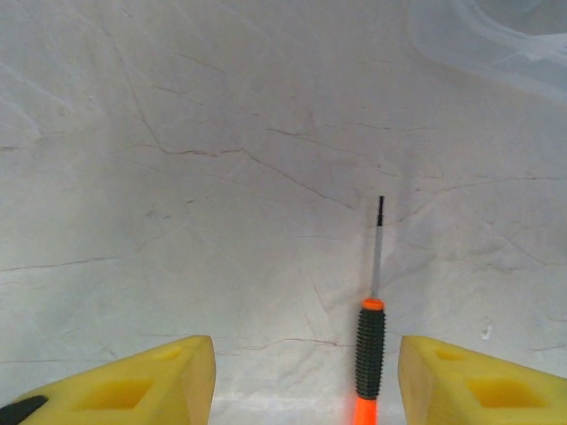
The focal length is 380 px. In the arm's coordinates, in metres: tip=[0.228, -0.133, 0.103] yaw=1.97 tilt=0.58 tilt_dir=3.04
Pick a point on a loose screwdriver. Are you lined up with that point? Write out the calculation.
Loose screwdriver: at (368, 351)
Spot straight below the gripper: (250, 299)
Offset right in the picture: about 0.053 m
Offset up in the picture: about -0.026 m
Picture right, in the arm's axes = (cos(yaw), sin(yaw)) = (cos(1.97), sin(1.97)) = (-0.389, 0.921)
Picture up, in the arm's axes = (-sin(yaw), cos(yaw)) = (-0.921, -0.389)
Move = offset right * picture right + offset up * picture up = 0.053 * (-0.389, 0.921) + (-0.026) * (-0.921, -0.389) = (0.003, 0.059) m
Goal = tip + move = (0.228, -0.133) + (0.003, 0.059) = (0.231, -0.074) m
Distance to move = sqrt(0.003^2 + 0.059^2) = 0.059 m
Lined up (within 0.02 m)? 0.059 >= 0.02, so no
